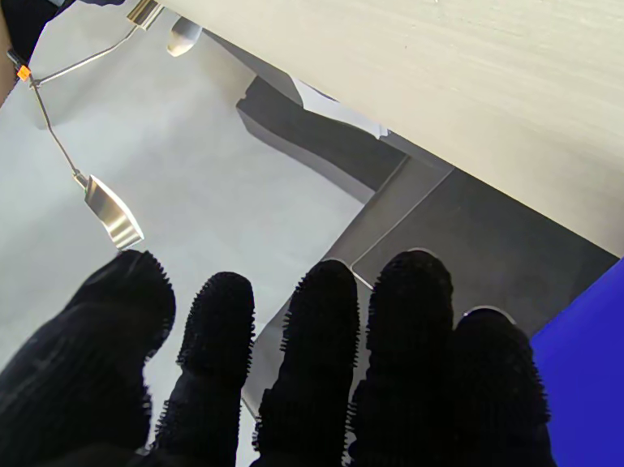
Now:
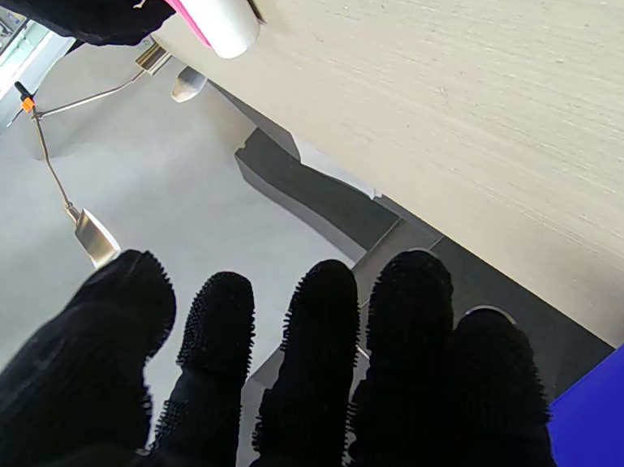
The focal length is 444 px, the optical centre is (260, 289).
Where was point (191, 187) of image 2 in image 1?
[195, 143]
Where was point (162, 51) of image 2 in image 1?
[154, 3]
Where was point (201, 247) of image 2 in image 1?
[211, 203]
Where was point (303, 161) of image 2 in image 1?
[306, 106]
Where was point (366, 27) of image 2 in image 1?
out of view
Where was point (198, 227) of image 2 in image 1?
[205, 183]
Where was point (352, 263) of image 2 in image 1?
[360, 207]
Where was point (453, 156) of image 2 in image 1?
[453, 73]
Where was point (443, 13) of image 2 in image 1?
out of view
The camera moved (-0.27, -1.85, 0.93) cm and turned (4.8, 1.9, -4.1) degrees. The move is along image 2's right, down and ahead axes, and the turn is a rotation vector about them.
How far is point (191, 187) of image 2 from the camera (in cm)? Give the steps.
Match in image 1: (195, 143)
Lens distortion: small
With the camera's turn undone = (195, 143) rotated by (-4.8, -1.9, 4.1) degrees = (191, 178)
Shift in y = 178 - 187 = -9 px, too small to triangulate
Depth by eye ~ 82.3 cm
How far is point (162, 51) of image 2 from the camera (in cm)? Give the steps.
Match in image 1: (154, 3)
Lens distortion: small
With the camera's turn undone = (154, 3) rotated by (-4.8, -1.9, 4.1) degrees = (163, 44)
Shift in y = 44 - 51 = -7 px, too small to triangulate
Depth by eye ~ 86.9 cm
